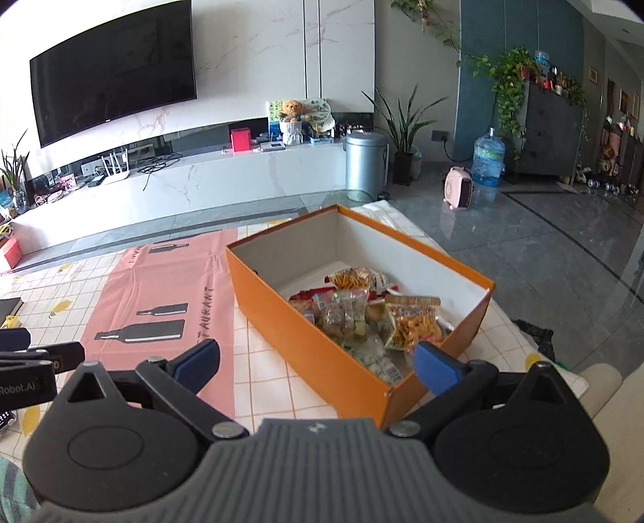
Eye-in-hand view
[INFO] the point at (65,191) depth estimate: 1.49 m
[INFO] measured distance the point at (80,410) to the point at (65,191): 2.31 m
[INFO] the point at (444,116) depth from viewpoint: 2.05 m
